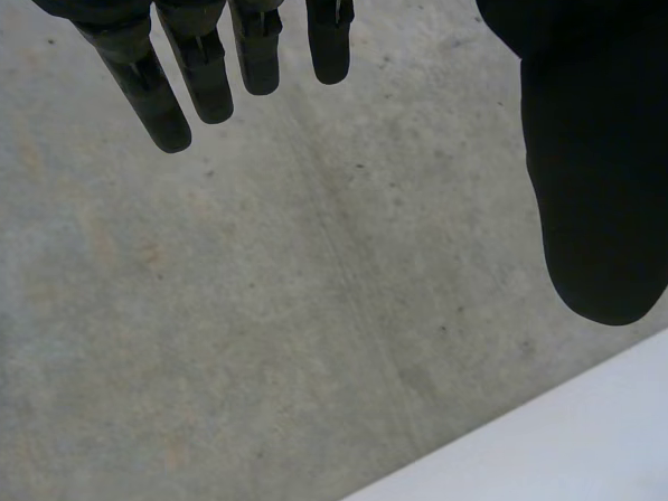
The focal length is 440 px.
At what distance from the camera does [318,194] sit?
0.648 m

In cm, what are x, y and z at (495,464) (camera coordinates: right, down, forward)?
(19.9, 26.5, 53.5)

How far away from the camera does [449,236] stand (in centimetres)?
66.9

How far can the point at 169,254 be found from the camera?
1.995 feet

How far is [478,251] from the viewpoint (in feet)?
2.207

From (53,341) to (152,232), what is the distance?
0.187 m

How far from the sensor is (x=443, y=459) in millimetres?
594

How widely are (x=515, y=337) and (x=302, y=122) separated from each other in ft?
1.506

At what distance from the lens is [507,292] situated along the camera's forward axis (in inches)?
26.42

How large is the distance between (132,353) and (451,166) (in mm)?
535

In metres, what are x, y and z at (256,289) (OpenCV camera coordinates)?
(-0.108, 0.054, 0.619)

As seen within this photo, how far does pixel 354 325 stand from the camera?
2.073 ft

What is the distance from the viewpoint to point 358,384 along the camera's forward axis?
0.622 metres

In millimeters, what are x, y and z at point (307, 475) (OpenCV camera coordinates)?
(-36, 307, 597)

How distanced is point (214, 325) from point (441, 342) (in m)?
0.327

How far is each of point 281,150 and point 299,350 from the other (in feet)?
0.955

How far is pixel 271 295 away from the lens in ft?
2.037

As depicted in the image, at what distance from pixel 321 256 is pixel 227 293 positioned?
141 mm
